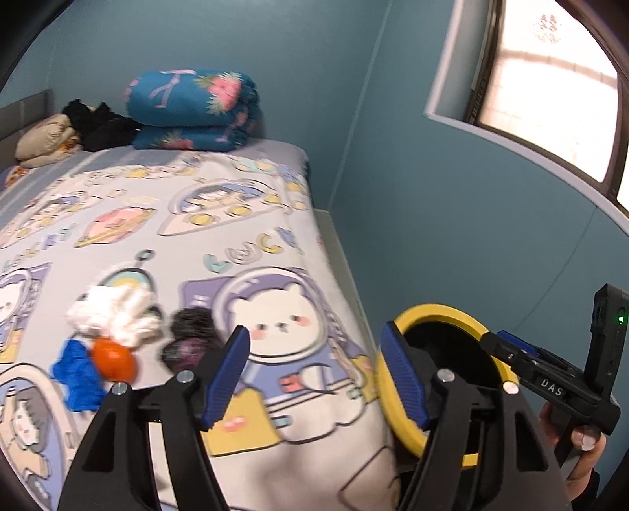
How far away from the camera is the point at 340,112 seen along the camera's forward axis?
1337 mm

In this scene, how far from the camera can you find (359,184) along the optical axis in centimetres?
126.9

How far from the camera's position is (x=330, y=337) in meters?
0.33

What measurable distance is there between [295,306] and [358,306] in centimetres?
81.2

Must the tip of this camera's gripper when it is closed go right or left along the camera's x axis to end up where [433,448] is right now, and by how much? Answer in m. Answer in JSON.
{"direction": "right", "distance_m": 0.033}

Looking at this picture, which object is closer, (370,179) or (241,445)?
(241,445)

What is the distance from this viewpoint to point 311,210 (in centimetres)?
71.9

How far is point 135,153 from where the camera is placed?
88.4cm

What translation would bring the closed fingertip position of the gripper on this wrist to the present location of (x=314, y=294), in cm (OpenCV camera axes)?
(0.1, 0.8, 25.0)

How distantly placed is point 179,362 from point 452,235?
2.203 feet

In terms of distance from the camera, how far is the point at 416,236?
0.76 metres

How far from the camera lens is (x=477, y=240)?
1.620 ft

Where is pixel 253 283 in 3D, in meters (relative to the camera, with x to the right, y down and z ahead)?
(-0.090, 0.024, 0.350)

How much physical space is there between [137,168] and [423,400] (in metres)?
0.94

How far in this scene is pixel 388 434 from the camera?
0.710 ft

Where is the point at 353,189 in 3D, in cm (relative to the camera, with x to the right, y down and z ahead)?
(22.8, -45.8, 136.0)

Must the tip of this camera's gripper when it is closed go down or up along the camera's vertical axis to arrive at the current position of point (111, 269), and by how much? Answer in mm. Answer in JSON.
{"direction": "up", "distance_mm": 30}

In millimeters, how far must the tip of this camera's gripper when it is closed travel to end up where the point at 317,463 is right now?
157

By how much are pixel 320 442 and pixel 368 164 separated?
1.24m

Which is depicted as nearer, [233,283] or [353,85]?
[233,283]

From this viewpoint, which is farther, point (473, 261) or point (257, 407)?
point (473, 261)

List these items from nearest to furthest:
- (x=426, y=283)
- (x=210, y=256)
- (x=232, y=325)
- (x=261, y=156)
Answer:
(x=232, y=325) → (x=210, y=256) → (x=426, y=283) → (x=261, y=156)

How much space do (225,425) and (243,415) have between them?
2.3cm

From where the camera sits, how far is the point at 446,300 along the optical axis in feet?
1.94

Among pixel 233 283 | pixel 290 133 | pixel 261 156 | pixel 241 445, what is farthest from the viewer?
pixel 290 133

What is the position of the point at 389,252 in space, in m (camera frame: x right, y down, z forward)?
(0.297, -0.059, 0.922)

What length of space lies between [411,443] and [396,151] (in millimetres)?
1001
